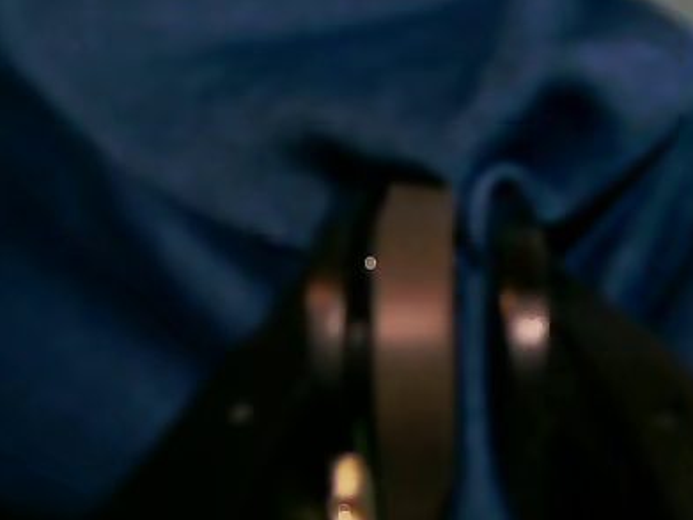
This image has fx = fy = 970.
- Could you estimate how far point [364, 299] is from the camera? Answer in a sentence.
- I'd estimate 9.7 cm.
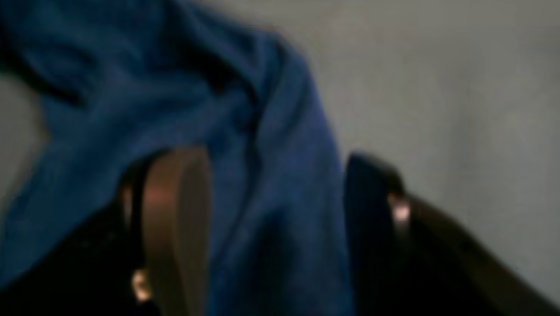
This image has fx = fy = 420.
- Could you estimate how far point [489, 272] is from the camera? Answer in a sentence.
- I'd estimate 6.8 cm.
